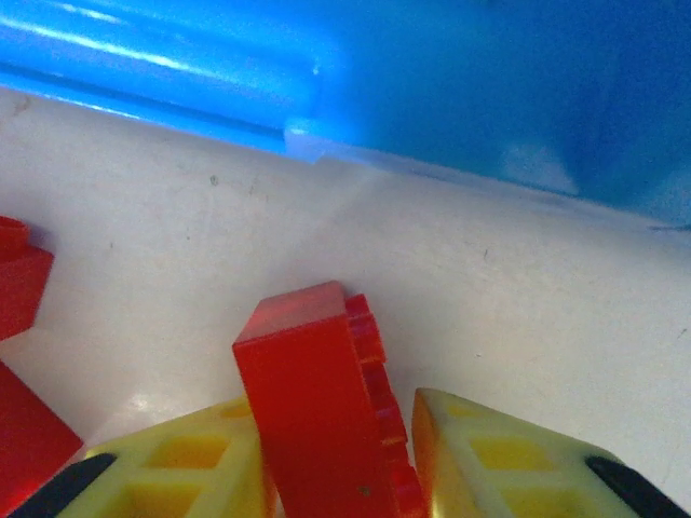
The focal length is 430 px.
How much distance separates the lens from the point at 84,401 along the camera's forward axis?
0.100 m

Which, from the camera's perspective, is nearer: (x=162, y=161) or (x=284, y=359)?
(x=284, y=359)

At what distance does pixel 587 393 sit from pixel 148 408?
0.107 m

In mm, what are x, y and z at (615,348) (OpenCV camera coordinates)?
(66, 22, 102)

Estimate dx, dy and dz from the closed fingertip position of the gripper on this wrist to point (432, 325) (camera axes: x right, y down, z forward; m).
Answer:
(0.020, -0.018, 0.006)

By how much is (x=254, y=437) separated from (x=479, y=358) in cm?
5.7

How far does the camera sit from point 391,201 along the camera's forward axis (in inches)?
3.76

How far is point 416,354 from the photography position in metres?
0.101

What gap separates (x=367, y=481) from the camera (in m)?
0.072

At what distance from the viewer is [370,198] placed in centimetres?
9.5

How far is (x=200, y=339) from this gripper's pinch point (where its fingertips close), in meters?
0.038

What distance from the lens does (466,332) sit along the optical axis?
0.100m

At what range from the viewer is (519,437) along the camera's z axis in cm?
7.0

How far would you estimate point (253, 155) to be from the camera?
0.093 m

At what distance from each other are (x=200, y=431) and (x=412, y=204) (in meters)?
0.062

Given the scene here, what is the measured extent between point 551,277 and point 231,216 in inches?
2.96

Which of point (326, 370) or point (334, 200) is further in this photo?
point (334, 200)

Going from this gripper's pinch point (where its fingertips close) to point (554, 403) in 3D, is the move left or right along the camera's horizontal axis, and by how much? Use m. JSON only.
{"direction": "right", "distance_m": 0.050}

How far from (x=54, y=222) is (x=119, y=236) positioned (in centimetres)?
1.5

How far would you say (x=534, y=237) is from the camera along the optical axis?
9.7cm

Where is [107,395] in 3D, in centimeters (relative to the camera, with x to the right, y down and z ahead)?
(-5.6, 3.3, 10.0)

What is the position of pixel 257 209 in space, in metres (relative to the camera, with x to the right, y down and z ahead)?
(-0.019, -0.011, 0.095)

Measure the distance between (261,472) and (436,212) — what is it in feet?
0.207
